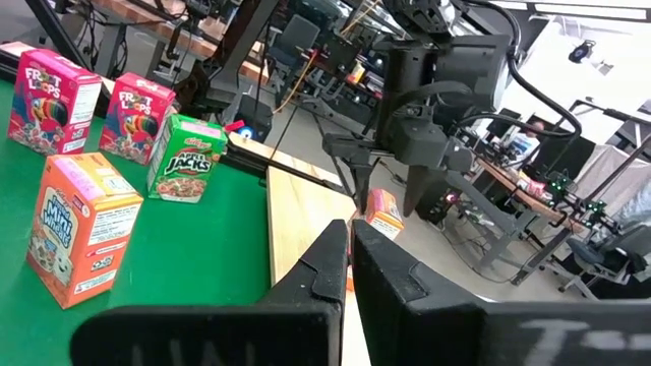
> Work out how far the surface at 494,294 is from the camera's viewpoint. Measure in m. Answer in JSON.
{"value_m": 2.7}
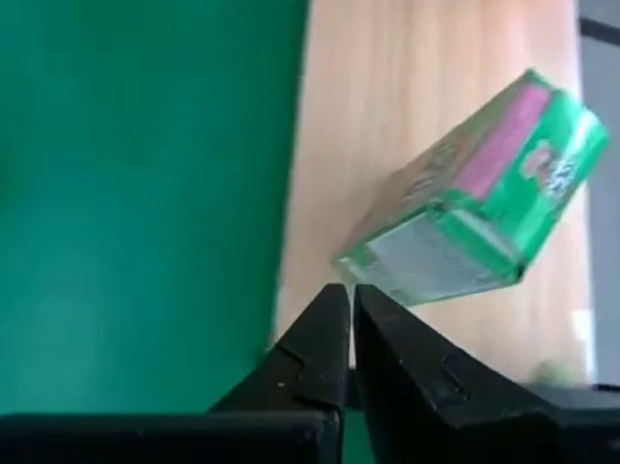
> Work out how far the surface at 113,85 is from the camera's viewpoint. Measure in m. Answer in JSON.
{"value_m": 0.3}
